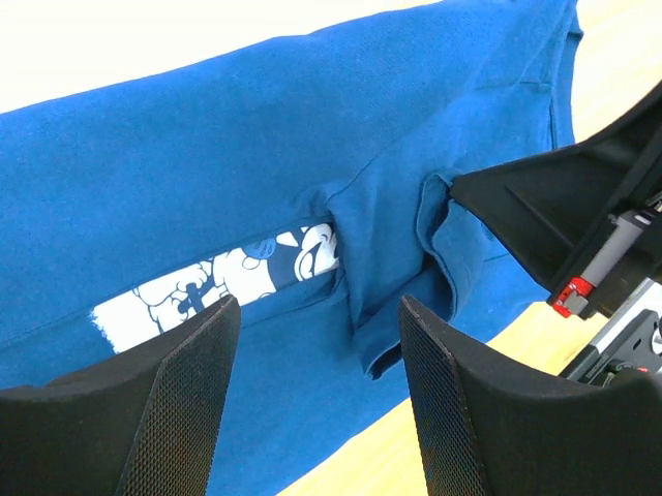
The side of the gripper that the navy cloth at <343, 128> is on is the right.
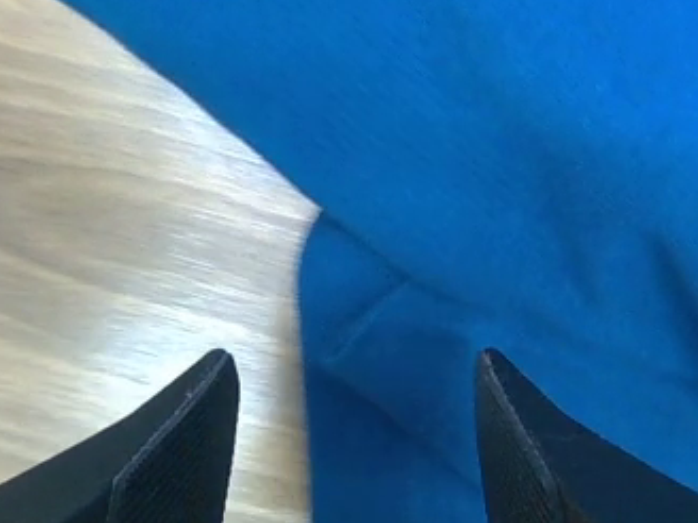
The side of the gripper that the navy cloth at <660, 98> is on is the right.
